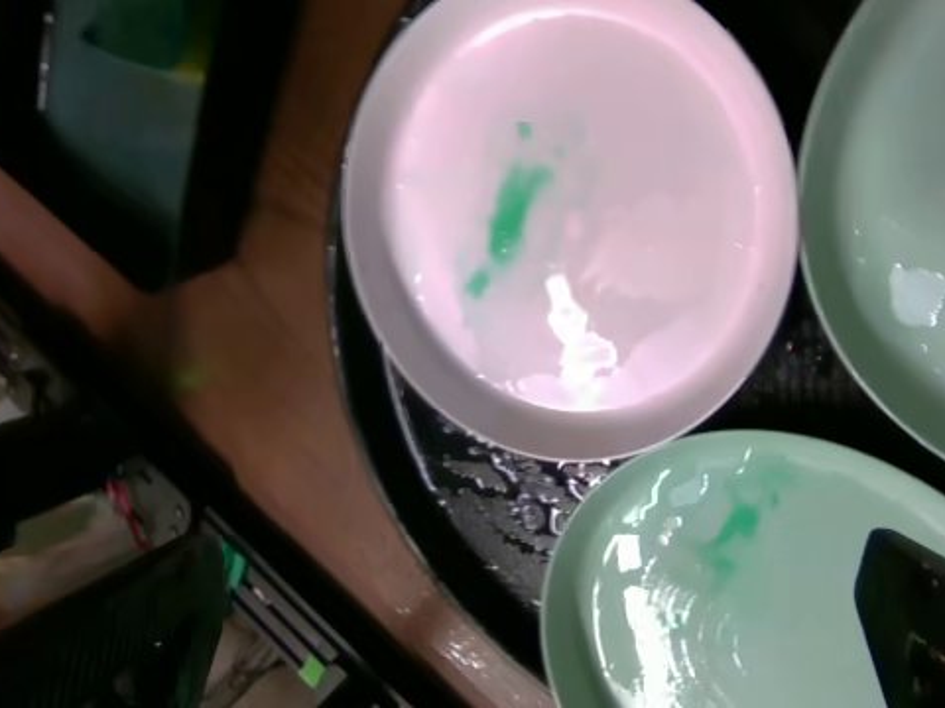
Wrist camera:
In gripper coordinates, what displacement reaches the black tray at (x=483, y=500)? Left 25mm; down 126mm; forward 184mm
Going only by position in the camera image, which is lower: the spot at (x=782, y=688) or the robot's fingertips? The spot at (x=782, y=688)
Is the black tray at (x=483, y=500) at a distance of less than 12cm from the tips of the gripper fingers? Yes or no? No
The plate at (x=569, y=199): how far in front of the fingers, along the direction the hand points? ~182mm
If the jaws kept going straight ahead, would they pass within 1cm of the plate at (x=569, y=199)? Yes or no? No
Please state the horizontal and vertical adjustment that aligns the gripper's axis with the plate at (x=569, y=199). Right 14mm; up 21mm
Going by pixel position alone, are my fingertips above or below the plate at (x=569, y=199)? Below
